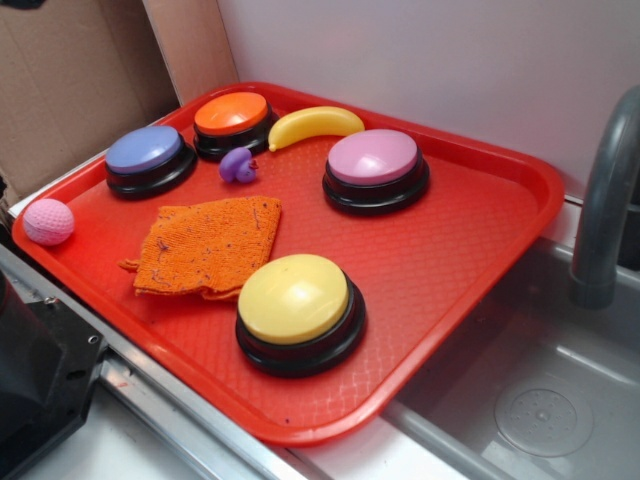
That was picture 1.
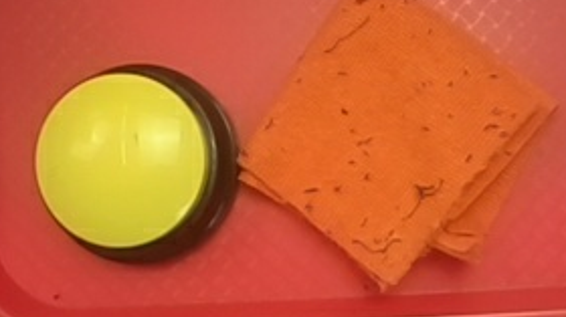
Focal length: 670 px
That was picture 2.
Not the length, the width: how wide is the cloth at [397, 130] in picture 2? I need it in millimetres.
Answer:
109 mm.
